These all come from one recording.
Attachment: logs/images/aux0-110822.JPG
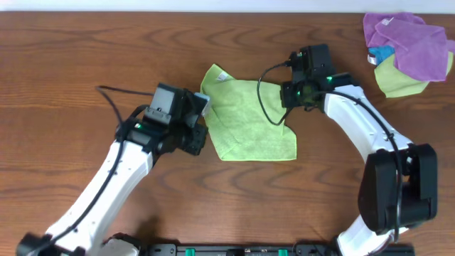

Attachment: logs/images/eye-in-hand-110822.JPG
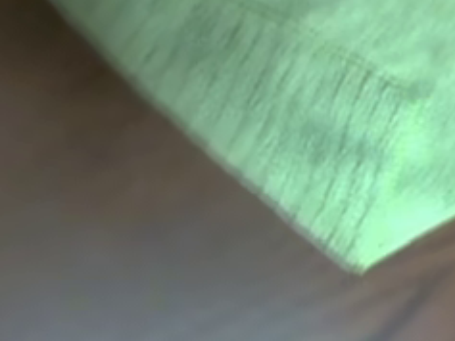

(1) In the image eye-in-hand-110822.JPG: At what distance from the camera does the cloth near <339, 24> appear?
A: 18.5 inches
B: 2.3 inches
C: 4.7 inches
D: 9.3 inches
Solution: D
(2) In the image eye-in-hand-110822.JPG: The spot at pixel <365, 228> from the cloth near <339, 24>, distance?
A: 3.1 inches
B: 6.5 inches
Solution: A
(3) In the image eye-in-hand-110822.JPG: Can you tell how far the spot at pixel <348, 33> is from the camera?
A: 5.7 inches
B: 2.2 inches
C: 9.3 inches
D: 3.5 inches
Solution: C
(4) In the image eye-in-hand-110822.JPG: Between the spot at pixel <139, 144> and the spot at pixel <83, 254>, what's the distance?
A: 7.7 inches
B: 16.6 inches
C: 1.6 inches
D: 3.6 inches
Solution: C
